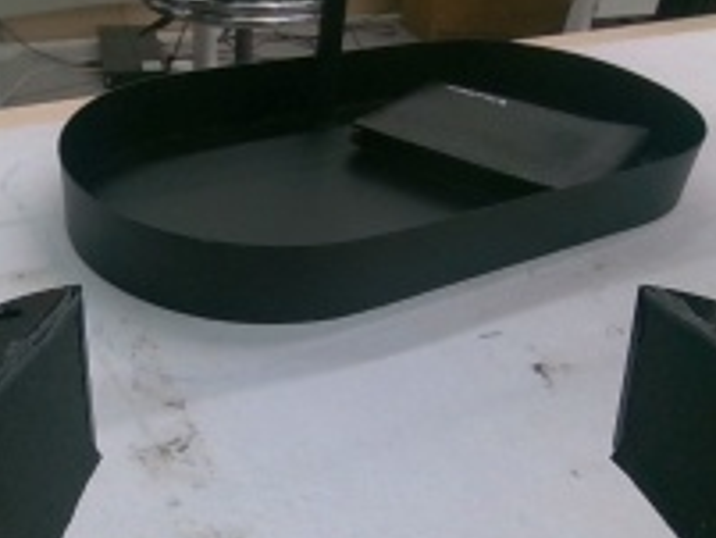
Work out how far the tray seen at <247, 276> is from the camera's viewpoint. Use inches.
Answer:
Around 9.7 in.
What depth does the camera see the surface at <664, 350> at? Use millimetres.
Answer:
Around 101 mm.
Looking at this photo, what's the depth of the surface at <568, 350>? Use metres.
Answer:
Around 0.264 m.
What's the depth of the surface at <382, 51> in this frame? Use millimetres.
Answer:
Around 400 mm.
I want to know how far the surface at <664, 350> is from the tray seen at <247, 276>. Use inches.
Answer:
Around 6.4 in.
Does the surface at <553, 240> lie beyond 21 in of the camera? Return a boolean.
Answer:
False
